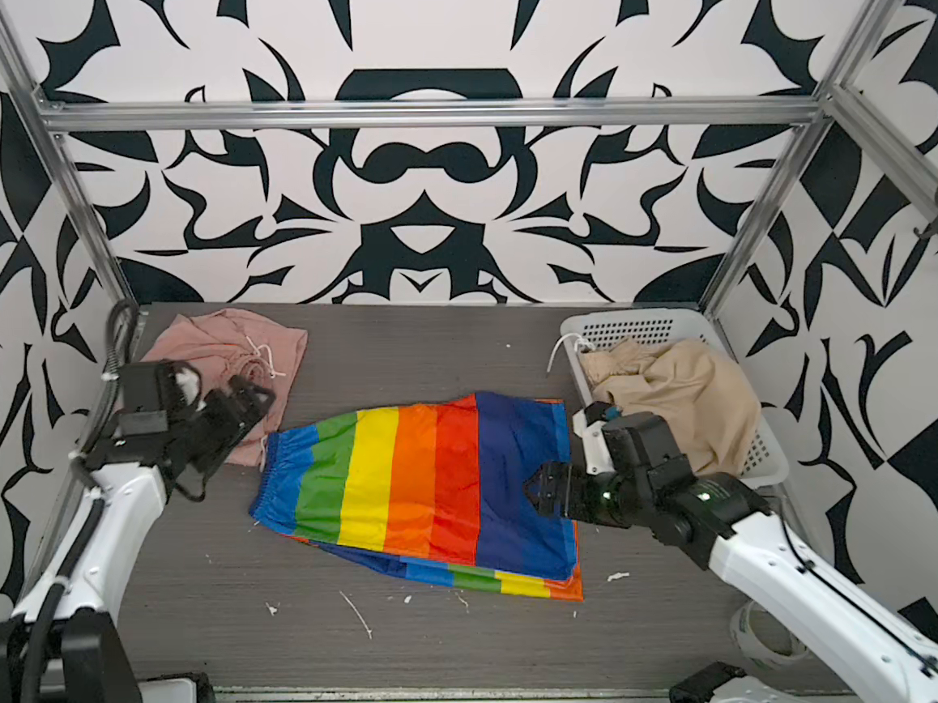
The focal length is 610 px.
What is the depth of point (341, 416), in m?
0.982
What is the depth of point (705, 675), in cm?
68.6
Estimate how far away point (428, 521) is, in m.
0.897
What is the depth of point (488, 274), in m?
1.241
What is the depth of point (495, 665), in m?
0.820
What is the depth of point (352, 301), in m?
1.274
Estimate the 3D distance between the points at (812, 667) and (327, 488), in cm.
69.5
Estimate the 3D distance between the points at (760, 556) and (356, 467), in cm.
56.3
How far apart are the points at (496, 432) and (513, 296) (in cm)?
39.8
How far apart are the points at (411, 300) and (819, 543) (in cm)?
82.2
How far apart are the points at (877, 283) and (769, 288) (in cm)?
25.2
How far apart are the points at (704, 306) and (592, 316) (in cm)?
35.8
